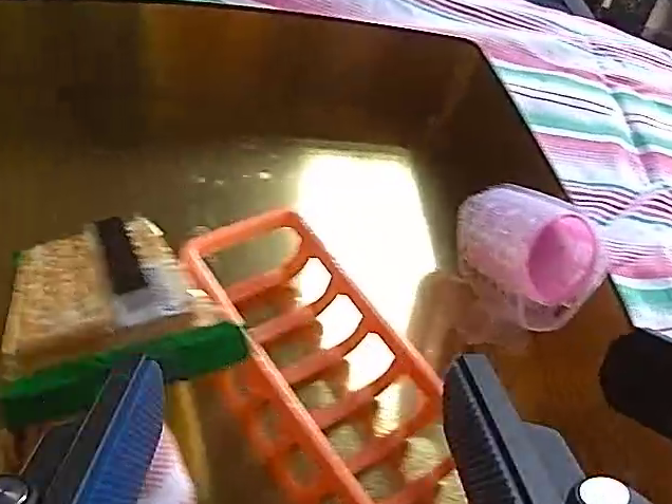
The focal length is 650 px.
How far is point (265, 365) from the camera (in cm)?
19.2
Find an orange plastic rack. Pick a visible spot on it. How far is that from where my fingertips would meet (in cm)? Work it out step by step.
Where the fingertips would meet: pixel (299, 363), depth: about 13.1 cm
Orange plastic rack: pixel (294, 403), depth: about 18.4 cm
Ahead = object depth - fingertip depth = 18.4 - 13.1 = 5.3 cm
Right of the fingertips: about -0.2 cm
Down from the fingertips: about 2.6 cm
Distance = sqrt(ahead^2 + right^2 + down^2) = sqrt(5.3^2 + (-0.2)^2 + 2.6^2) = 5.9 cm
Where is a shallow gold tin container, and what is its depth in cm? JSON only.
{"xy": [12, 120], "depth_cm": 28.5}
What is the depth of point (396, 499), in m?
0.190
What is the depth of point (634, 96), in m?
0.435
